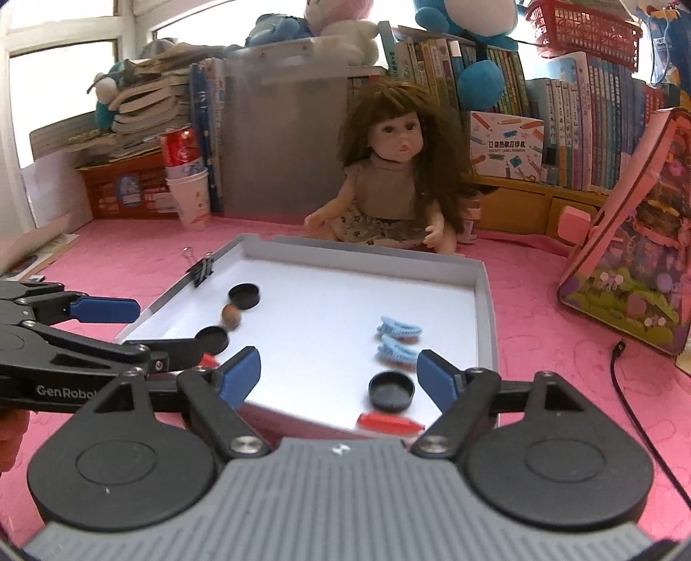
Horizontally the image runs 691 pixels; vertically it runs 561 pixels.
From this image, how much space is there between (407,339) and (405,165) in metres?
0.224

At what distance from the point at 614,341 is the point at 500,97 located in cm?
36.9

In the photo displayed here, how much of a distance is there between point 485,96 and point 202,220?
0.507m

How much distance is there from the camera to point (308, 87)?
453 mm

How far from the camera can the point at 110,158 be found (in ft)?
1.793

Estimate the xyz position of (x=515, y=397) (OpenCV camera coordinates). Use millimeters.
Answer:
(50, 35, 78)

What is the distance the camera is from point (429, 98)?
342 millimetres

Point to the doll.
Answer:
(397, 164)

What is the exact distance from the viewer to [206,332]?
0.922 feet

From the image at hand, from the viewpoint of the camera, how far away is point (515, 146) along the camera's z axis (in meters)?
0.401

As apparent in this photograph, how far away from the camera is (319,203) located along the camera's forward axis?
20.27 inches

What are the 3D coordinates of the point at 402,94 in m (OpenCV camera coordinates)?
(0.071, -0.211, 0.330)

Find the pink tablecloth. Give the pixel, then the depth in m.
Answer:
[562,345], 0.256 m

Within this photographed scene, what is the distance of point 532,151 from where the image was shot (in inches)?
15.56

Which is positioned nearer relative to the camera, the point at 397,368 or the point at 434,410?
the point at 434,410

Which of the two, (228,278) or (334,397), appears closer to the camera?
(334,397)

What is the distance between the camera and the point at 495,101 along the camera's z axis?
389 millimetres

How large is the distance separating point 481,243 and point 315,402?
1.130ft

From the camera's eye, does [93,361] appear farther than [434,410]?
No
